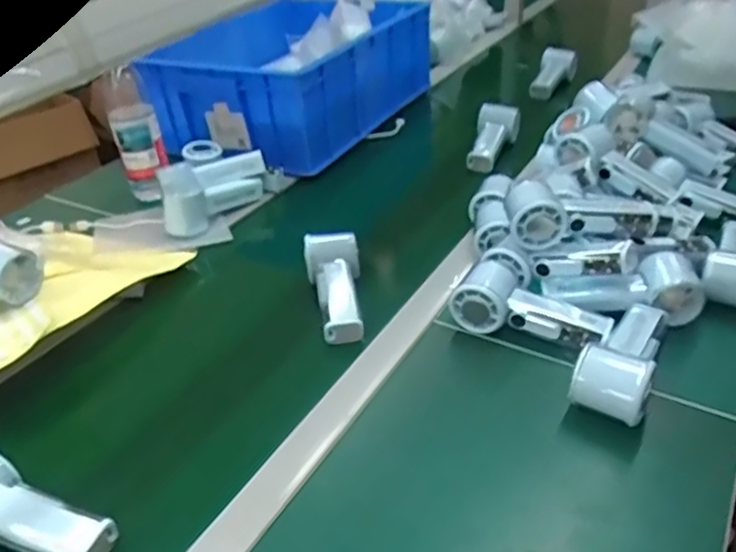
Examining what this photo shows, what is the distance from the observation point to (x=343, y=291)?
27.83 inches

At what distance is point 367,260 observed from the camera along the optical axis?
1.844 meters

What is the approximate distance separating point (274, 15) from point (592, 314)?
105.6 cm

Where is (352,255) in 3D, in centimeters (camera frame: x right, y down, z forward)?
(-1.9, -2.4, 75.3)

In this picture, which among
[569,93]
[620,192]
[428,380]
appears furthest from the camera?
[569,93]

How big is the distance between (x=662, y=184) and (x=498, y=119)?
1.138 feet

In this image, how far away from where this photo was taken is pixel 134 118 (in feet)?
3.070

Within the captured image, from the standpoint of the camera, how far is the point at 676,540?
0.475 meters

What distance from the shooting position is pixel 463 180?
5.210ft

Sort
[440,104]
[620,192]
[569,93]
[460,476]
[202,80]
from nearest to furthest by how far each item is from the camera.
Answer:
[460,476], [620,192], [202,80], [569,93], [440,104]

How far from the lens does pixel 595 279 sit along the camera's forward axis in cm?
66.0

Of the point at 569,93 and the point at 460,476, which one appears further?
the point at 569,93

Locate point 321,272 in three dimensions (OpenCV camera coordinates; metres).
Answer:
(-0.052, -0.004, 0.736)

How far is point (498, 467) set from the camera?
532mm

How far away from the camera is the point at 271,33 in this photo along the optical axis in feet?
4.681

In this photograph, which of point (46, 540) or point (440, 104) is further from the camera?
point (440, 104)

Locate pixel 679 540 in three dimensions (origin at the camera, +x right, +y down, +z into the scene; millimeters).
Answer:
(229, 194, 475)

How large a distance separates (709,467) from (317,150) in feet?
2.332

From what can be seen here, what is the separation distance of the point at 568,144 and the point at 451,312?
29.6 cm

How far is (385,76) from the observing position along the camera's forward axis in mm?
1201

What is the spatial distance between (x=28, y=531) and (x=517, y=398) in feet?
1.390

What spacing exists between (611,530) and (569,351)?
7.68 inches

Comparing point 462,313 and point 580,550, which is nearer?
point 580,550
